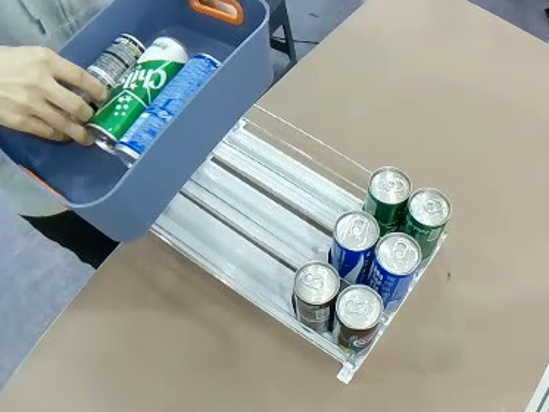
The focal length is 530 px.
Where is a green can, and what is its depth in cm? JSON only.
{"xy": [162, 61], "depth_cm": 51.7}
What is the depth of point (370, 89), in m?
0.862
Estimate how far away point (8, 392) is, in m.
0.613
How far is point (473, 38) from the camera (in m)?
0.940
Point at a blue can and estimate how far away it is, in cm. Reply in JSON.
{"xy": [398, 255], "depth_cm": 58.2}
